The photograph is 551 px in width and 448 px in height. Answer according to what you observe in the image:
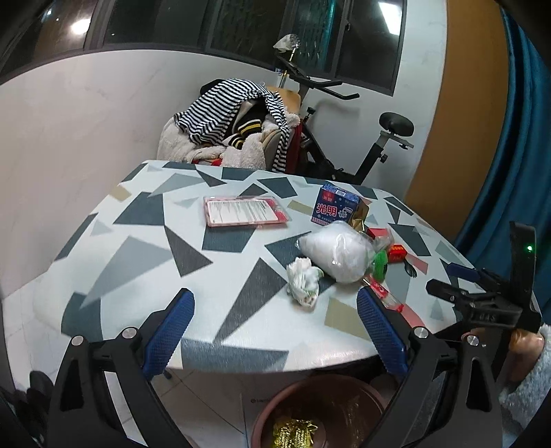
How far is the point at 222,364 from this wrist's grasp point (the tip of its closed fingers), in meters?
0.13

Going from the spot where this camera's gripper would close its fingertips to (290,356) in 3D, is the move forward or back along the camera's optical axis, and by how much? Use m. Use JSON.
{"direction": "forward", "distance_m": 0.076}

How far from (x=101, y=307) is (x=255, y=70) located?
5.297ft

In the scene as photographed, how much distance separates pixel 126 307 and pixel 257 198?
0.35 metres

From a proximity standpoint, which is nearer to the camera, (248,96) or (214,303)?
(214,303)

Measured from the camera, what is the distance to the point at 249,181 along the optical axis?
0.58 m

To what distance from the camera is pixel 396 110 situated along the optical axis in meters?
1.05

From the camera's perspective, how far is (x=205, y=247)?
0.33m

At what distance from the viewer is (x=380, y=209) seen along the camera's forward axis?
60.1 cm

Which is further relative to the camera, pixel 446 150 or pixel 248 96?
pixel 248 96

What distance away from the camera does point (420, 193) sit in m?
0.70

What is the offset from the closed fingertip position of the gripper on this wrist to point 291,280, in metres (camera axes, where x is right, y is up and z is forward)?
(0.023, -0.032, 0.138)

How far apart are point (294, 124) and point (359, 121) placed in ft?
2.05

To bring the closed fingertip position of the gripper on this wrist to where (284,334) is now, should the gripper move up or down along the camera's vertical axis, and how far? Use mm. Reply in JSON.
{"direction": "down", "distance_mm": 90}

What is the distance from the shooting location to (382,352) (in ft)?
0.24

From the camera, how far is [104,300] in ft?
0.65

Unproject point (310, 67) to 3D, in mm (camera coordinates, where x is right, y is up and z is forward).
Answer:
(327, 1437, 1463)

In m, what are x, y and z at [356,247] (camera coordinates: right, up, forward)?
(0.122, -0.028, 0.296)

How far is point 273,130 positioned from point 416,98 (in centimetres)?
102.3

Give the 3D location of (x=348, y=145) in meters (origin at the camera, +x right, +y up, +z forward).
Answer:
(0.524, 0.591, 1.348)

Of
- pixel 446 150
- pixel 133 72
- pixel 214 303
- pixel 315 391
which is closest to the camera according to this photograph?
pixel 214 303

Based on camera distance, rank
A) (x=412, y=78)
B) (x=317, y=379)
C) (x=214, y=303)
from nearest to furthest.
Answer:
1. (x=214, y=303)
2. (x=317, y=379)
3. (x=412, y=78)

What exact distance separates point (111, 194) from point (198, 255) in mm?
315

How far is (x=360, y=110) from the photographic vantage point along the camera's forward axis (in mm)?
1199

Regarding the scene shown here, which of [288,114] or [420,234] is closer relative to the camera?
[420,234]

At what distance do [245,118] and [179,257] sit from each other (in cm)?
75.8

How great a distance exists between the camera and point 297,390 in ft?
1.01
